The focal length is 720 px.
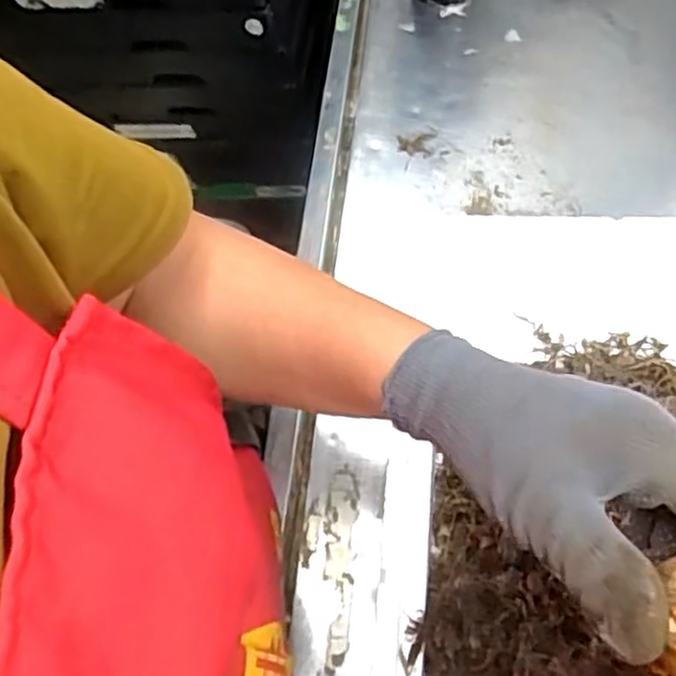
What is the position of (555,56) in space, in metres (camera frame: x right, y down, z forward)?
(0.201, -0.258, 0.609)

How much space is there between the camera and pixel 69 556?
0.198 meters

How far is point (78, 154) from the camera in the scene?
24.4cm

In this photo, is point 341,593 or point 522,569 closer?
point 522,569

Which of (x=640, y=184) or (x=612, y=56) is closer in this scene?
(x=640, y=184)

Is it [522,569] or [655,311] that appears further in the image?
[655,311]

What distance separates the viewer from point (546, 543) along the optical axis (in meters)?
0.242

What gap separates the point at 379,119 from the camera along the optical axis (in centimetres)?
60.1

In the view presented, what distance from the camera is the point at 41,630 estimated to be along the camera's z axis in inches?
7.27

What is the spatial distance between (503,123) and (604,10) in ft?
0.607

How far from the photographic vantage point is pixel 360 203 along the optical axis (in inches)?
22.26

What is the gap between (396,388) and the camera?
0.949 ft

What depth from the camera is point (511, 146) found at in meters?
0.564

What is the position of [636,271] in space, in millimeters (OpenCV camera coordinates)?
(199, -44, 446)

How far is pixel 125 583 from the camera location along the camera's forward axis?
8.33 inches

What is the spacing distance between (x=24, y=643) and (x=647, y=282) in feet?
1.298

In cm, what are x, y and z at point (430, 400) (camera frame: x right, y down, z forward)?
(3.8, 2.3, 28.2)

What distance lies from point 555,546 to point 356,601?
225 millimetres

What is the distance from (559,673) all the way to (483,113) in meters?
0.425

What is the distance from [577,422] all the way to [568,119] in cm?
39.4

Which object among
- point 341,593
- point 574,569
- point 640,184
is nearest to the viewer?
point 574,569

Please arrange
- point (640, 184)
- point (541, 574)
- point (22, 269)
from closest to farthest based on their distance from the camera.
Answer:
point (22, 269) < point (541, 574) < point (640, 184)

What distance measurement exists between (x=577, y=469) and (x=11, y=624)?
171mm
